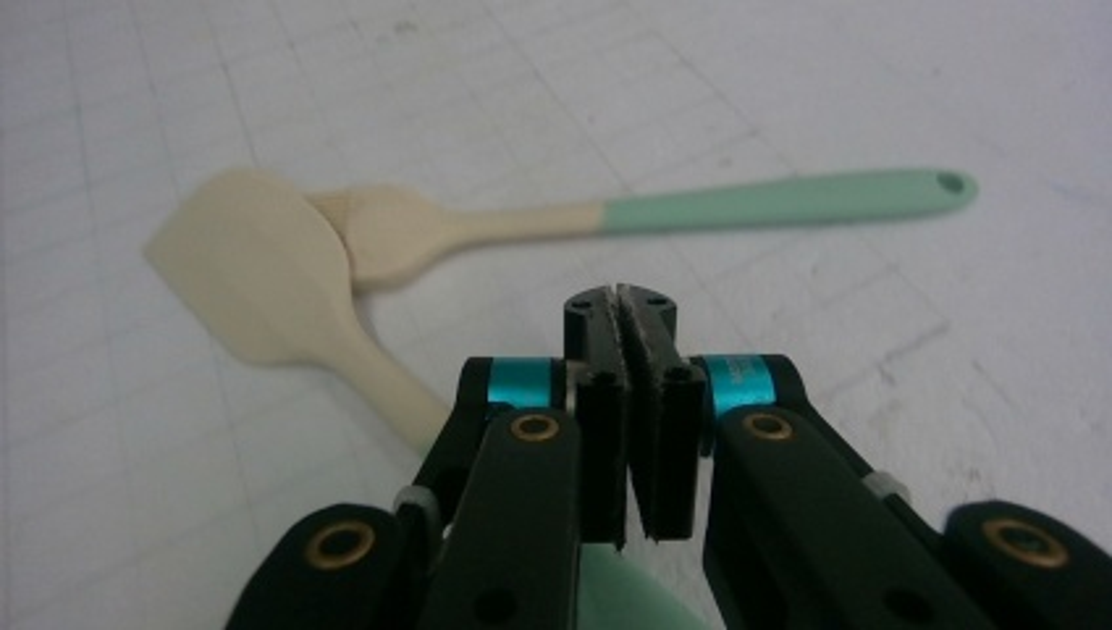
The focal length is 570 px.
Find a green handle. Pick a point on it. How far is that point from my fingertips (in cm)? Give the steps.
Where the fingertips would meet: at (601, 347), depth: about 11.2 cm
Green handle: at (866, 195), depth: about 15.6 cm
Ahead = object depth - fingertip depth = 15.6 - 11.2 = 4.4 cm
Right of the fingertips: about 7.6 cm
Down from the fingertips: about -3.9 cm
Straight-line distance = sqrt(ahead^2 + right^2 + down^2) = sqrt(4.4^2 + 7.6^2 + (-3.9)^2) = 9.6 cm
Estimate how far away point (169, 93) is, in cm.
19.2
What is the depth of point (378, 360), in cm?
13.9
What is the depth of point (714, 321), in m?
0.143
